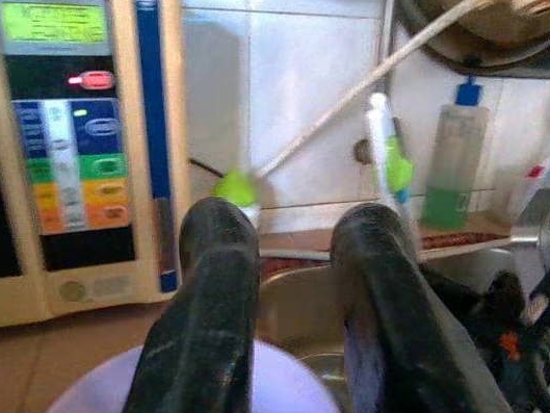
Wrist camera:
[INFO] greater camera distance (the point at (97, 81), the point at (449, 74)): point at (449, 74)
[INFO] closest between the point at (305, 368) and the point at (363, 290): point at (363, 290)
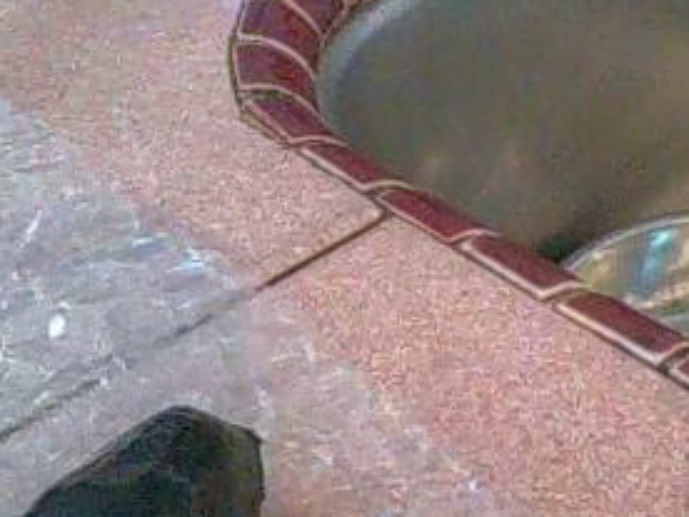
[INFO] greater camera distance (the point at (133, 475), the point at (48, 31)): point at (48, 31)
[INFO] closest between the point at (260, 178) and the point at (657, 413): point at (657, 413)
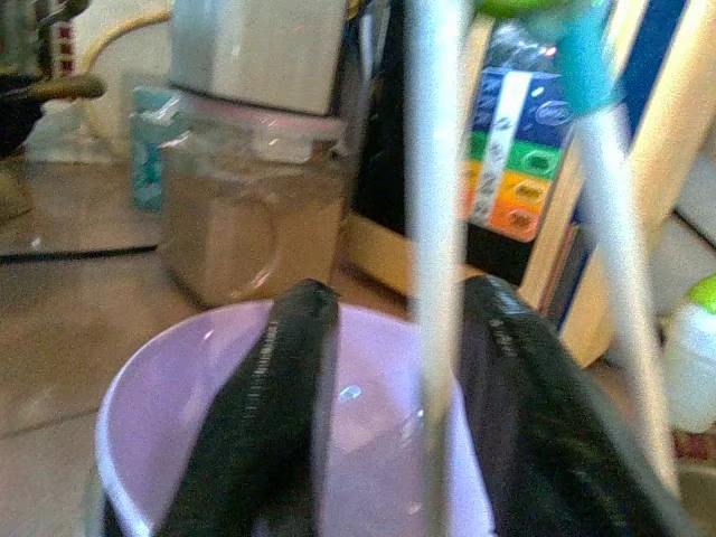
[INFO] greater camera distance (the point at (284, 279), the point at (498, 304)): point at (284, 279)
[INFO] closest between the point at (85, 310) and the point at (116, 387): point at (116, 387)
